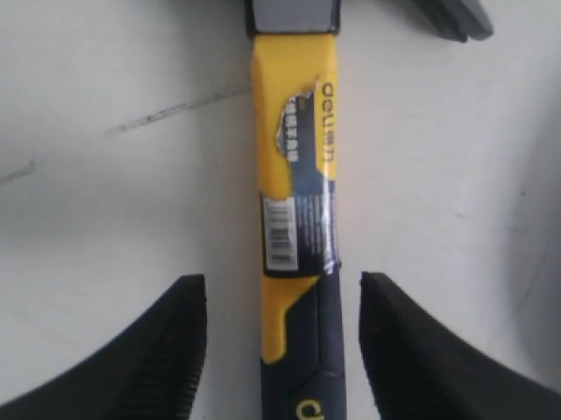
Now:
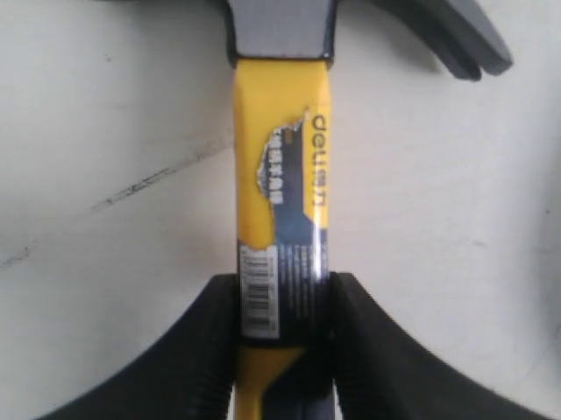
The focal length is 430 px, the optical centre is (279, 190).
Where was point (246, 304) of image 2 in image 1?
moved
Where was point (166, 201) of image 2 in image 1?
[178, 136]
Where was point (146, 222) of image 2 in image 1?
[156, 154]
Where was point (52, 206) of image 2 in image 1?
[65, 126]
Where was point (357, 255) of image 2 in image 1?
[350, 212]
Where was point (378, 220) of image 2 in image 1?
[374, 182]
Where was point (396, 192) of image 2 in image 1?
[394, 157]
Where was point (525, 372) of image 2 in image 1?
[487, 343]
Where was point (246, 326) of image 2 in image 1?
moved
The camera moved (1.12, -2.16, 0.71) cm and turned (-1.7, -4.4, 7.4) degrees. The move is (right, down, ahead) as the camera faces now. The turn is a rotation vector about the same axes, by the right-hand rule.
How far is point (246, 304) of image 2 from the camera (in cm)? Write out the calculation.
Match in image 1: it moved, so can't triangulate
Depth ≈ 9.6 cm
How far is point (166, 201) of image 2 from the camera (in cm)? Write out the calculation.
Match in image 1: (178, 136)
Lens distortion: small
With the camera's turn undone = (178, 136) rotated by (1.7, 4.4, -7.4) degrees = (205, 135)
Disparity in y = 135 − 201 = -66 px
Pixels from centre = 135 − 190 = -55 px
Depth = (focal length × move down − pixels from centre × move ahead) / disparity = (430 × (-2.16) − (-55) × 0.71) / (-66) = (-928.8 − (-39.05)) / (-66) = -889.75 / (-66) = 13.5 cm
